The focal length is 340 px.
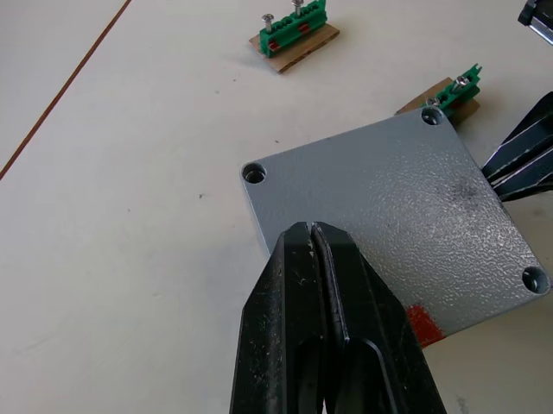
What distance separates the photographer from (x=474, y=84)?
17.8cm

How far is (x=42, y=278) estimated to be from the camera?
0.153 metres

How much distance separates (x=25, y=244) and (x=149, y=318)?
0.234ft

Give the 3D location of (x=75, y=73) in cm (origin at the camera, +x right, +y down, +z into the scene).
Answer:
(-11.7, -7.7, 19.5)

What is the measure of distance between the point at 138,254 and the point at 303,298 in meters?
0.117

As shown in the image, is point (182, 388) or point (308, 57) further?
point (308, 57)

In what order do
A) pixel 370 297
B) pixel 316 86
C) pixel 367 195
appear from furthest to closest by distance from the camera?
pixel 316 86 → pixel 367 195 → pixel 370 297

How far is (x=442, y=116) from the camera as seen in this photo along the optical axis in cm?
12.3

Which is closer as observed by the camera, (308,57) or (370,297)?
(370,297)

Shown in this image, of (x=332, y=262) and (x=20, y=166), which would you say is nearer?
(x=332, y=262)

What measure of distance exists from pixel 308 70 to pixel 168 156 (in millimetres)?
96

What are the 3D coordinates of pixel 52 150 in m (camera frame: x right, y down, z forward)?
(-0.118, -0.029, 0.177)

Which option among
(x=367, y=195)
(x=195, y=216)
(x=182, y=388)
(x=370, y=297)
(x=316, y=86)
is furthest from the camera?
(x=316, y=86)

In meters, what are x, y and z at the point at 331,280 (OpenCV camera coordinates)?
(0.011, 0.015, 0.070)

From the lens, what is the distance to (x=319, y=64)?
203 millimetres

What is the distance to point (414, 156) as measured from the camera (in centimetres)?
11.5

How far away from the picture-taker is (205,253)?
15.9cm

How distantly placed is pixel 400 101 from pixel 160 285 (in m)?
0.162

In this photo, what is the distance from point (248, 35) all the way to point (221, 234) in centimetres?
12.8

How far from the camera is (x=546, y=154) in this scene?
0.124 meters

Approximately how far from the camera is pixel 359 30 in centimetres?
21.4

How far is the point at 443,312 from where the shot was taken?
0.096 metres

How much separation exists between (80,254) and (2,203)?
51 millimetres
